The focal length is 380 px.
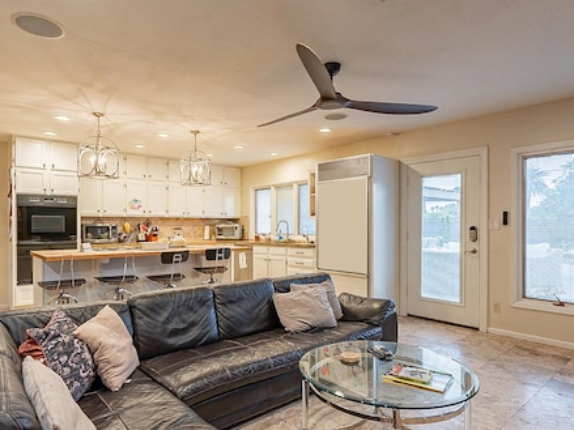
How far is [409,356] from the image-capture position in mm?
2401

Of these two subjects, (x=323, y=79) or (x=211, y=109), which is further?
(x=211, y=109)

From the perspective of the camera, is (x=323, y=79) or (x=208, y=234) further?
(x=208, y=234)

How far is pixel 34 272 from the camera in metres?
4.20

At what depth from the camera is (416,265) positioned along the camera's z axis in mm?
5211

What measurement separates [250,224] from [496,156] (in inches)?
189

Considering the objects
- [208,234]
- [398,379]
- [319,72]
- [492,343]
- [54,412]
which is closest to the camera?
[54,412]

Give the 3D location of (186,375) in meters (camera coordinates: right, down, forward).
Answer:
(-0.57, 0.92, 2.11)

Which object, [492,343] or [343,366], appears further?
[492,343]

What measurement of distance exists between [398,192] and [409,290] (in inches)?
54.5

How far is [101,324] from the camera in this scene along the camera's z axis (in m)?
2.16

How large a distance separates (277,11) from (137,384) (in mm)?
2320

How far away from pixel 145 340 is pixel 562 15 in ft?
11.1

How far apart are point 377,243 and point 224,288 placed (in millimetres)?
2597

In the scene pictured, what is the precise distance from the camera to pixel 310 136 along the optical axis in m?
5.53

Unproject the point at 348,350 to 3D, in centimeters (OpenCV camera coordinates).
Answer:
(40, 89, 245)

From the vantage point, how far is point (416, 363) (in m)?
2.27

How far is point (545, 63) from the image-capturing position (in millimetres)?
3139

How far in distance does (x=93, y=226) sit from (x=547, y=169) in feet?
21.3

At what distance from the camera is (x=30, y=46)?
271cm

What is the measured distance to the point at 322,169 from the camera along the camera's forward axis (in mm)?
5637

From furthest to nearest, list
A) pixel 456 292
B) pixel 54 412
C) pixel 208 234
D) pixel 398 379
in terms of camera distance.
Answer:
pixel 208 234
pixel 456 292
pixel 398 379
pixel 54 412

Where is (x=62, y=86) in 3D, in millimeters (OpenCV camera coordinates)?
(-2097, -1191, 3478)
